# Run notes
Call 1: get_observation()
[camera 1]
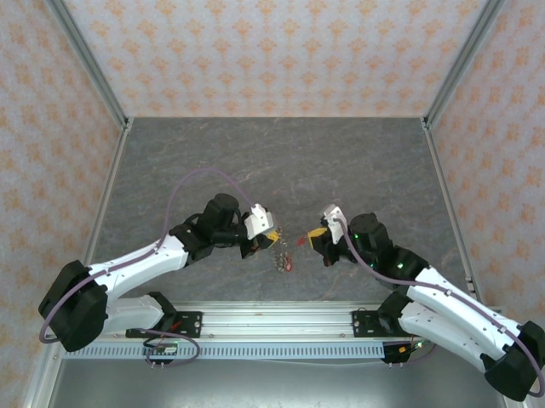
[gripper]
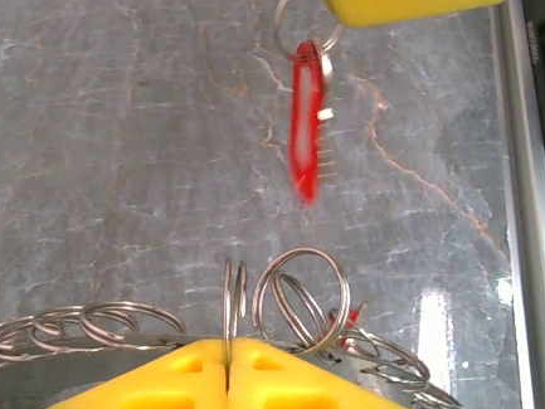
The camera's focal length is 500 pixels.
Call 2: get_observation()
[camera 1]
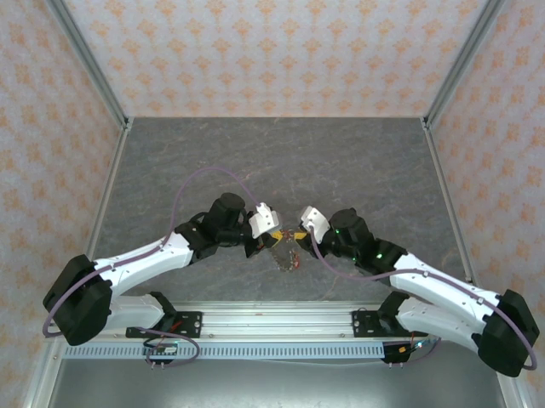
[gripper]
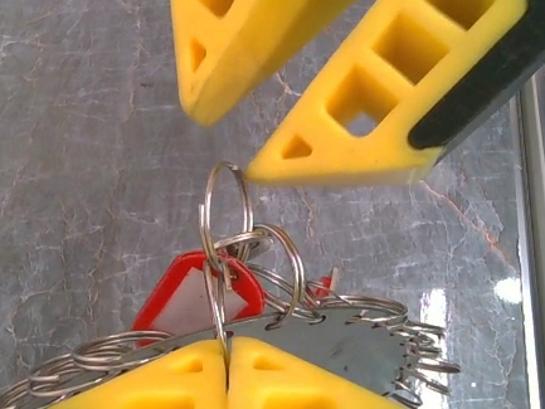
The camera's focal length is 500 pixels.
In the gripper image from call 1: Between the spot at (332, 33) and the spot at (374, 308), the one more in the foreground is the spot at (374, 308).
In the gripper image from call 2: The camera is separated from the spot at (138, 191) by 10.5 in.
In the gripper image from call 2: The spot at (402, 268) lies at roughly 10.4 in from the camera.
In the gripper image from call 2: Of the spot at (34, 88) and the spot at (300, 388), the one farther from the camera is the spot at (34, 88).
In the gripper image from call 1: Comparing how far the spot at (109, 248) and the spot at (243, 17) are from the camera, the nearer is the spot at (109, 248).
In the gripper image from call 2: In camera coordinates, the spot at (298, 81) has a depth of 12.7 in.
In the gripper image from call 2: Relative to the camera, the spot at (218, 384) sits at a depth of 2.9 in.
